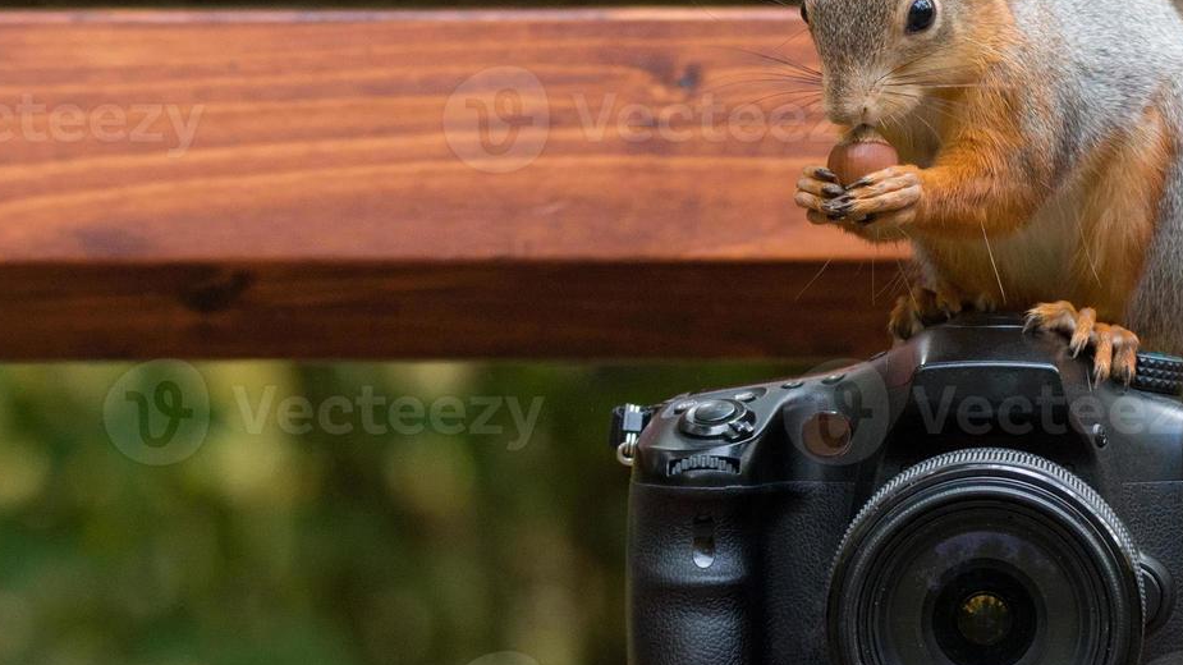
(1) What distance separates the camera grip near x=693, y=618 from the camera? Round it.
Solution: The estimated depth of the camera grip near x=693, y=618 from the camera is 60 cm.
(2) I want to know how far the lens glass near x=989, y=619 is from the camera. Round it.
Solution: In this image, the depth of the lens glass near x=989, y=619 is roughly 59 cm.
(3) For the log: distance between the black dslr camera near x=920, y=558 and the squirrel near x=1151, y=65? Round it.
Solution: The 3D distance between the black dslr camera near x=920, y=558 and the squirrel near x=1151, y=65 comes to 14 cm.
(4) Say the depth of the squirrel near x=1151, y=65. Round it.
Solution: The squirrel near x=1151, y=65 appears at a camera distance of 63 cm.
